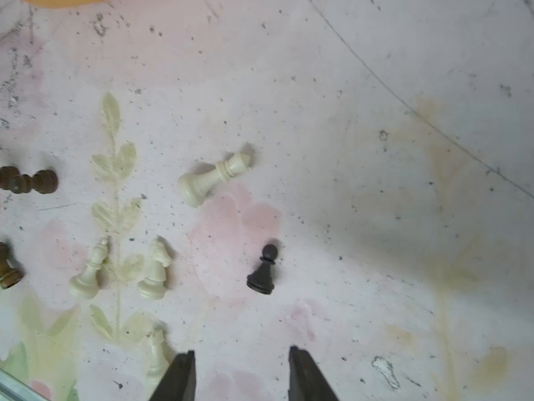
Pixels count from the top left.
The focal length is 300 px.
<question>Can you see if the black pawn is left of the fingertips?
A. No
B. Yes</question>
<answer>A. No</answer>
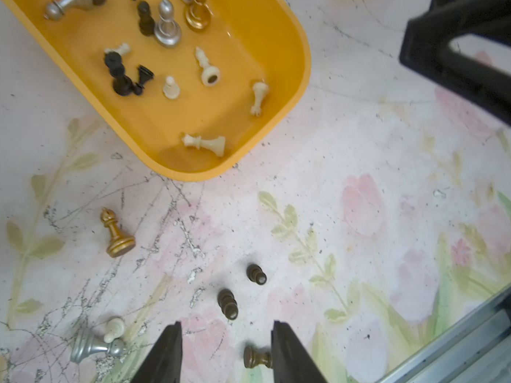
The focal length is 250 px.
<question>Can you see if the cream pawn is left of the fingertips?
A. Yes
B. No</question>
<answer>A. Yes</answer>
